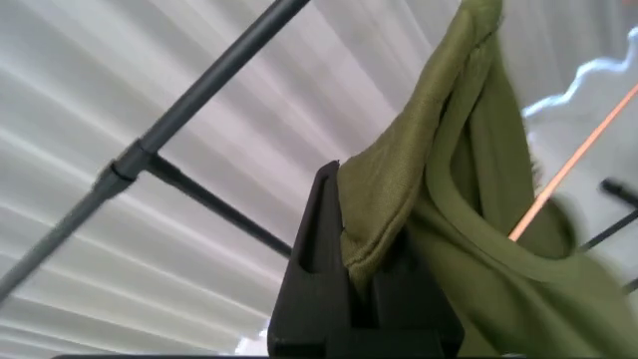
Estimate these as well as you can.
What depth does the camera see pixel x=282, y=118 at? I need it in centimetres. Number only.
108.7

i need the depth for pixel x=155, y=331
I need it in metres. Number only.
1.475

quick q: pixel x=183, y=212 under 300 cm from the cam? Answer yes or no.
Yes.

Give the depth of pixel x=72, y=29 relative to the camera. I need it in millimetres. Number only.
810

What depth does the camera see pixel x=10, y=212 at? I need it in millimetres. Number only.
1016

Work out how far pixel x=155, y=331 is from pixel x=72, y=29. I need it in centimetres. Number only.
127.3

